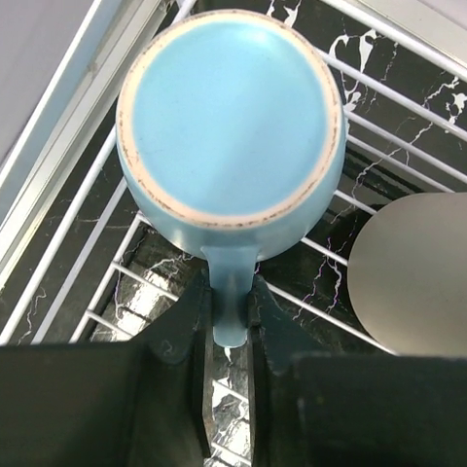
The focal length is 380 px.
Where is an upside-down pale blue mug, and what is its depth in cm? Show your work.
Location: (232, 126)
Edge pixels: (148, 218), (342, 106)
Size in pixels = √((342 − 148)² + (218 − 106)²) = 224 px
Physical size ≈ 5.9 cm
Depth = focal length × physical size ÷ size in pixels = 380 × 5.9 ÷ 224 = 10.0 cm
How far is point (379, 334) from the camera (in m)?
0.181
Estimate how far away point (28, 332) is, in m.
0.220
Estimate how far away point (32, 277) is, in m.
0.221
